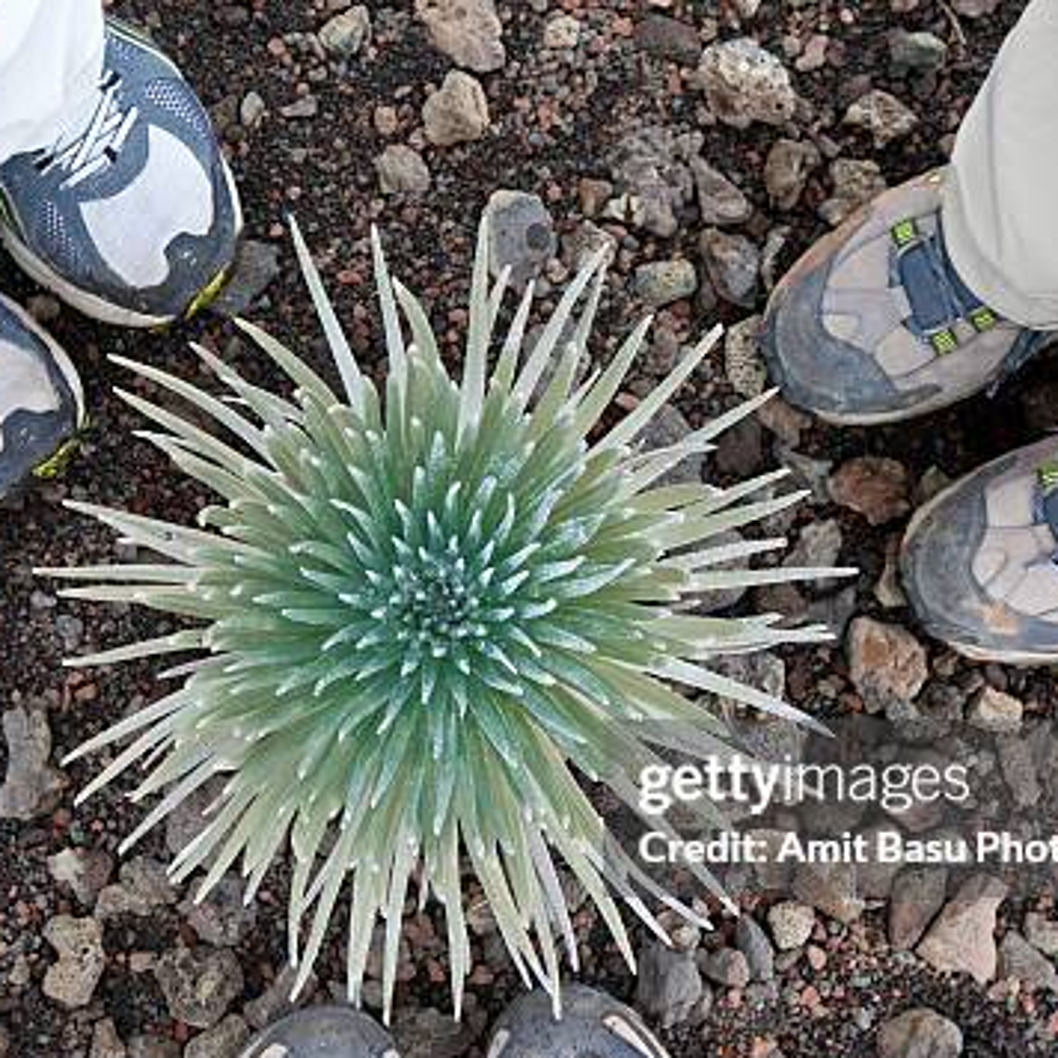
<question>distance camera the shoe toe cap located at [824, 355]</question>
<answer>118.0 cm</answer>
